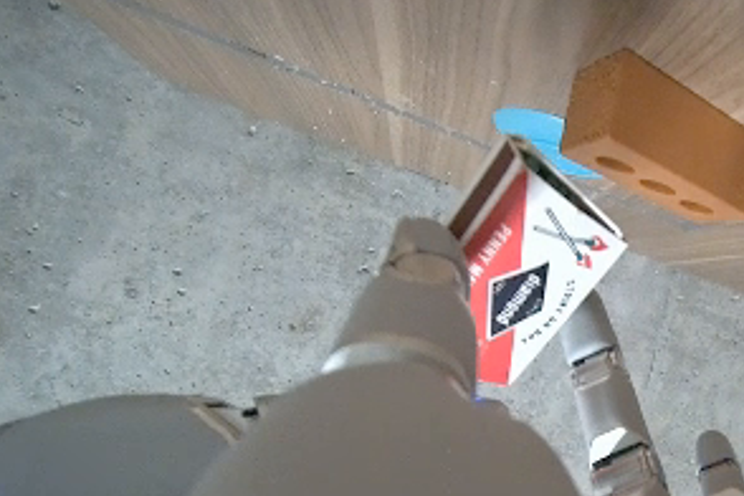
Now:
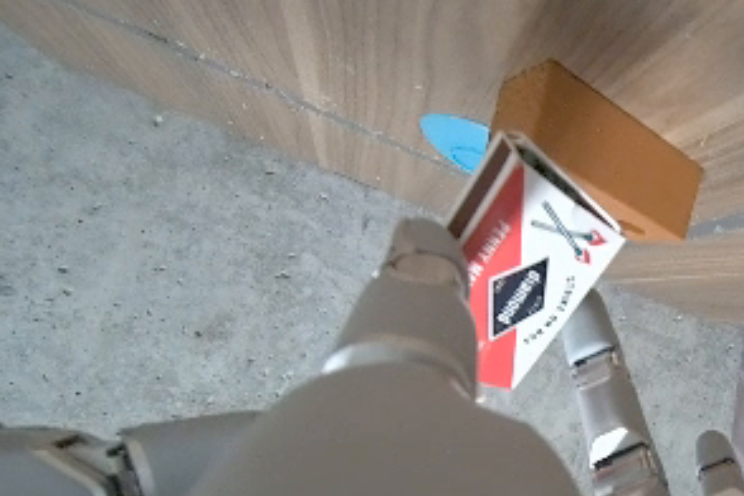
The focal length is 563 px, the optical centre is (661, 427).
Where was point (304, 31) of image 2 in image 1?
[392, 37]
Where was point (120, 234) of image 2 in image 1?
[223, 237]
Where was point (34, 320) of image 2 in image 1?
[155, 318]
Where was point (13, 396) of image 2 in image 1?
[141, 388]
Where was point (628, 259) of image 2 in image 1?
[685, 240]
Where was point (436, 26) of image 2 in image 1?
[516, 24]
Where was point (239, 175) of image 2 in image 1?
[323, 177]
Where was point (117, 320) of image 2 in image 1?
[223, 316]
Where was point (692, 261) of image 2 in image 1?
out of view
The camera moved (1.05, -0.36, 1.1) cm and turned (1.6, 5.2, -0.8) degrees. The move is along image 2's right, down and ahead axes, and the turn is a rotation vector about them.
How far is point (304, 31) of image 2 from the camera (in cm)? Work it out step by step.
In image 1: (392, 37)
Lens distortion: small, but non-square pixels can throw off triangulation
Depth ≈ 29.3 cm
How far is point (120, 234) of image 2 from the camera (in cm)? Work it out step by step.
In image 1: (223, 237)
Lens distortion: small, but non-square pixels can throw off triangulation
Depth ≈ 54.6 cm
